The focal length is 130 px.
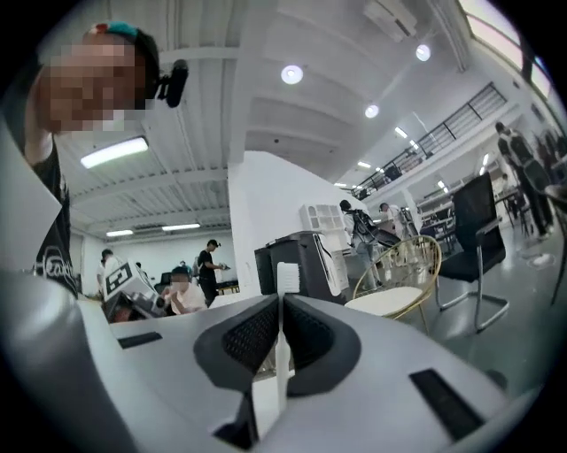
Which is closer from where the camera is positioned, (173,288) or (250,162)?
(173,288)

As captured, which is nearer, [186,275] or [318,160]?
[186,275]

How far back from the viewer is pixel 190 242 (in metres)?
4.119

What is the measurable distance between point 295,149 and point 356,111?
3.170m

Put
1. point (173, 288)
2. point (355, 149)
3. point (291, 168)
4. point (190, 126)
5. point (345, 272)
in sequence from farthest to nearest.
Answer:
point (355, 149) > point (291, 168) > point (345, 272) > point (190, 126) > point (173, 288)

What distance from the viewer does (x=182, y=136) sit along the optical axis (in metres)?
1.333

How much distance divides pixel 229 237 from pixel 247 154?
2921 millimetres

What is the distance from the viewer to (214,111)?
46.43 inches

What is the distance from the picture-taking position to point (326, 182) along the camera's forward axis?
11.651 ft

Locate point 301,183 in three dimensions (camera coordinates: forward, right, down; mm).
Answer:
(3195, 450, -1098)

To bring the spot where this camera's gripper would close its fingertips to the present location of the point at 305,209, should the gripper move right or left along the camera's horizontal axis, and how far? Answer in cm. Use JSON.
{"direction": "right", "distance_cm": 47.5}

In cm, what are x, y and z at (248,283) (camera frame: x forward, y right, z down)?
(144.5, -40.0, 63.9)

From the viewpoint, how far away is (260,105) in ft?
11.354

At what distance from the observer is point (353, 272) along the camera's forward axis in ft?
8.257

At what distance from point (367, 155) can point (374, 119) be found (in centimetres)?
205.3

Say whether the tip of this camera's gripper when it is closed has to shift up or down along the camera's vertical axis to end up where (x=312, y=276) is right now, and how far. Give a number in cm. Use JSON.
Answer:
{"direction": "down", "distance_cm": 42.8}

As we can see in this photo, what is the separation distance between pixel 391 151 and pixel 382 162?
87.6 centimetres

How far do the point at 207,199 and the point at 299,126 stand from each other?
4.551 m

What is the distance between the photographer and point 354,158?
19.707ft

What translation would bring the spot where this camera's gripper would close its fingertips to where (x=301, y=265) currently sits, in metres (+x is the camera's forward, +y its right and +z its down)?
(1.175, 0.186, 0.321)

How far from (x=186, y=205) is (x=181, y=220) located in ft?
2.043

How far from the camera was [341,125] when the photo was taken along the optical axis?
478.7 cm

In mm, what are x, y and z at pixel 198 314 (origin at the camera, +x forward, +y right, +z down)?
(66, -52, 54)

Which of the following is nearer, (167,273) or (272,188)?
(167,273)

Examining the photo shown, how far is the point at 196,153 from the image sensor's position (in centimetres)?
168.9

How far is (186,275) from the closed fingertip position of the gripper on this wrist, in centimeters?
157.4

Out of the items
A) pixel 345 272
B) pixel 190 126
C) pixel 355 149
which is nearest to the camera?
pixel 190 126
